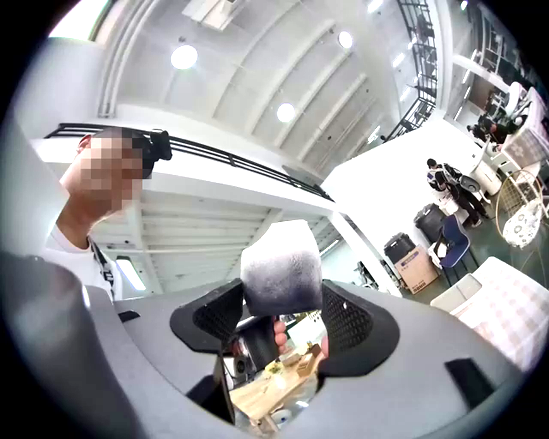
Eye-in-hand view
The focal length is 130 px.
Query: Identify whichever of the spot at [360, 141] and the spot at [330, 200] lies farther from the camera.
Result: spot at [360, 141]
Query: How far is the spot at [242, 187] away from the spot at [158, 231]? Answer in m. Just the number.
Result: 1.30
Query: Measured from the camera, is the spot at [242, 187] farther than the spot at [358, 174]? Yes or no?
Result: no
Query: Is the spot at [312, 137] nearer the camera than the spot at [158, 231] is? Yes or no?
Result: no
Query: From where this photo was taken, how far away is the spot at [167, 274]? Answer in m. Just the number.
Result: 1.98
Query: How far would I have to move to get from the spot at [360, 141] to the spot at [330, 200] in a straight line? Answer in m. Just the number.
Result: 5.34
